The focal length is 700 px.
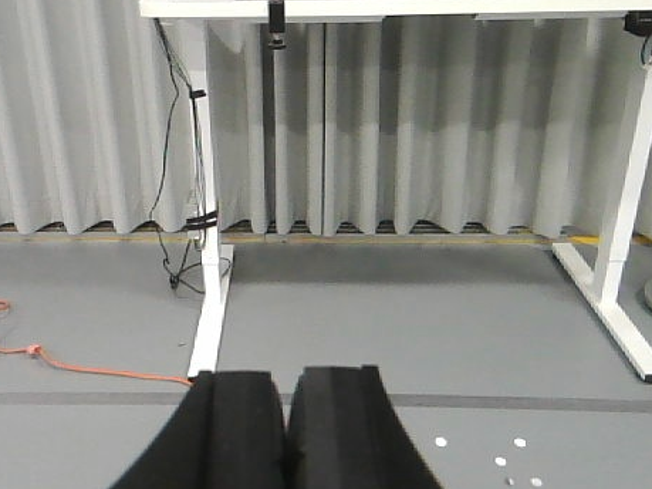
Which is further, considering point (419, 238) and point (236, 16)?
point (419, 238)

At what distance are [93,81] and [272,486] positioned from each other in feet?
7.01

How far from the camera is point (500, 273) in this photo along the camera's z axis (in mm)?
2129

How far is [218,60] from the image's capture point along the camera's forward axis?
6.761 ft

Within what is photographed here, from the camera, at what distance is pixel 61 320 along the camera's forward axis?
5.977 feet

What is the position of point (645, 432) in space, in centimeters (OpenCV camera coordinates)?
(66.1, 39.1, 151.1)

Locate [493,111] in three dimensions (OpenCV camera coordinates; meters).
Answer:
(0.506, -0.403, 2.160)

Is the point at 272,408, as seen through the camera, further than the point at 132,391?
No

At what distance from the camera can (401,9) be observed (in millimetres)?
1307

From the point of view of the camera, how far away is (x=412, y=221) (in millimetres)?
2285

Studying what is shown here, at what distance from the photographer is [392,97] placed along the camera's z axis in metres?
2.13

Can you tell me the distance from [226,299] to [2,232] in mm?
860

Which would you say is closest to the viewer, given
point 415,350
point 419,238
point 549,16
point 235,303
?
point 549,16

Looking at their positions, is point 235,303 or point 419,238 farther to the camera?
point 419,238

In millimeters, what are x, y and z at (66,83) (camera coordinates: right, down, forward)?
(-784, -487, 2079)

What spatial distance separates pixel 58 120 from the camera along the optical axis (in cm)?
210.0

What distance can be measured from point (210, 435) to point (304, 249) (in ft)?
7.08

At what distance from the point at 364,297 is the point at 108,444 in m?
0.83

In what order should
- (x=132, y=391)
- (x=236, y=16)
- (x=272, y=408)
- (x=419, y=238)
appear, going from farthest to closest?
1. (x=419, y=238)
2. (x=132, y=391)
3. (x=236, y=16)
4. (x=272, y=408)

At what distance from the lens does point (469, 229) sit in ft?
7.67

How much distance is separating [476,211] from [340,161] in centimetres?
48.6

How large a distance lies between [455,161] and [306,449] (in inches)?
84.45

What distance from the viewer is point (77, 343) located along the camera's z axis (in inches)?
68.27
